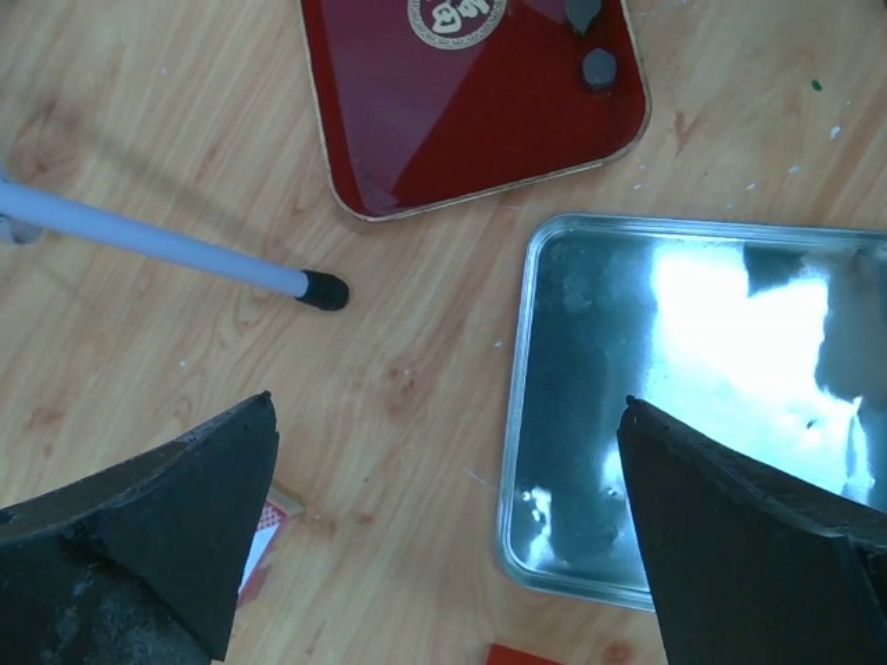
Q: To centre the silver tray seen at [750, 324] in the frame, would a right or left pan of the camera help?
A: right
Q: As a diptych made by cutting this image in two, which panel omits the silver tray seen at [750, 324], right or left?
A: left
